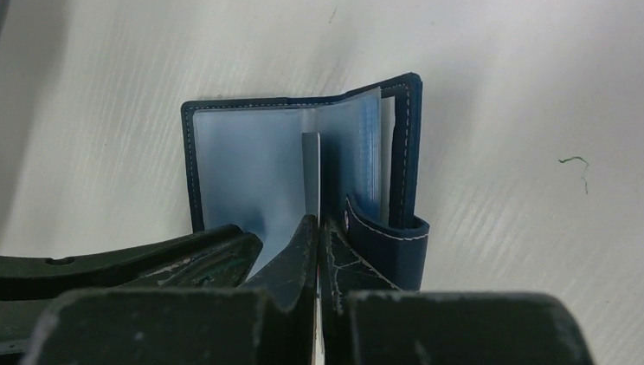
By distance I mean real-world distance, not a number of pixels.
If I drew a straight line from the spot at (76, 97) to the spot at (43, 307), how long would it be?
About 0.151 m
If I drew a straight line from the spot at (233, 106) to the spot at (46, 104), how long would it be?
About 0.127 m
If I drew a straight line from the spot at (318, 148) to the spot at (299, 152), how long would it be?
About 0.027 m
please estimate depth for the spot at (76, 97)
About 0.219 m
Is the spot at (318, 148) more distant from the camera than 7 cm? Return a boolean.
True
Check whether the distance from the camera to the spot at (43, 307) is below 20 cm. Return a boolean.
True
